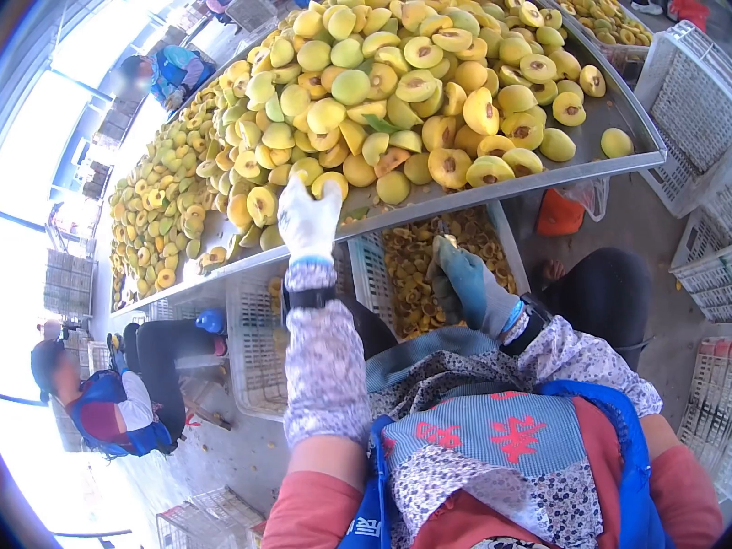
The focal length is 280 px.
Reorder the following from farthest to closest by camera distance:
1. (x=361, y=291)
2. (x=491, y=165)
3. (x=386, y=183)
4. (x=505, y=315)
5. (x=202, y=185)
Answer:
1. (x=202, y=185)
2. (x=361, y=291)
3. (x=386, y=183)
4. (x=491, y=165)
5. (x=505, y=315)

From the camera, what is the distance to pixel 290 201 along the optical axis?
37.7cm

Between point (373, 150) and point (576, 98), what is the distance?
0.358 meters

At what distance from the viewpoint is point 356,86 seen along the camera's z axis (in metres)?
0.378

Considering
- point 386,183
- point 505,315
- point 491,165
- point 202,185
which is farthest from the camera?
point 202,185

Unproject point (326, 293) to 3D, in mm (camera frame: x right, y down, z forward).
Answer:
(-50, 25, 358)

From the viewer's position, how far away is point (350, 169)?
1.544ft

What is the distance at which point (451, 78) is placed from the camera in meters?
0.372

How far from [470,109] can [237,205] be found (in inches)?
18.38

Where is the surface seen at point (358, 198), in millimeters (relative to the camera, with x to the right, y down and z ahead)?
(-14, -137, 495)

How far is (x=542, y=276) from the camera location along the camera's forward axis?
2.076 feet

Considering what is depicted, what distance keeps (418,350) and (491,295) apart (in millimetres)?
192

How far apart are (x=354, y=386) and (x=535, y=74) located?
547 millimetres

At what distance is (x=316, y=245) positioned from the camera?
357 millimetres

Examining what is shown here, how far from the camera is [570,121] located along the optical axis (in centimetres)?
31.6

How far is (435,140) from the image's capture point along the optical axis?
0.394m

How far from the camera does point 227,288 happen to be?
805mm

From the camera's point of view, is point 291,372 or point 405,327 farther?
point 405,327

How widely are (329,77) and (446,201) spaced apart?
0.290 meters

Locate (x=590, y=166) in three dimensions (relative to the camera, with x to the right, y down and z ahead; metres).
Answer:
(0.305, -0.147, 0.274)

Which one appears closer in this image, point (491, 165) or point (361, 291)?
point (491, 165)

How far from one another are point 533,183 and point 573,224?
0.329 meters

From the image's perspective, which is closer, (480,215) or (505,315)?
(505,315)
